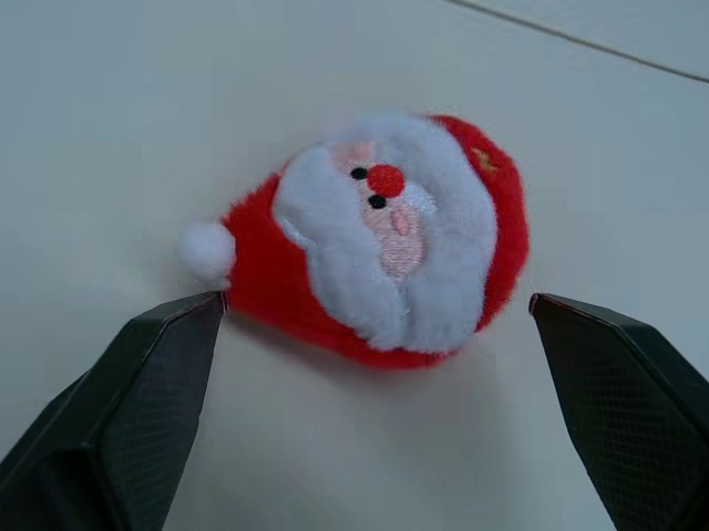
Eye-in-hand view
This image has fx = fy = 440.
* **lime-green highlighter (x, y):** not in the image
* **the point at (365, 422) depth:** 11.1 centimetres
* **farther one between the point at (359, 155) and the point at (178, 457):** the point at (359, 155)
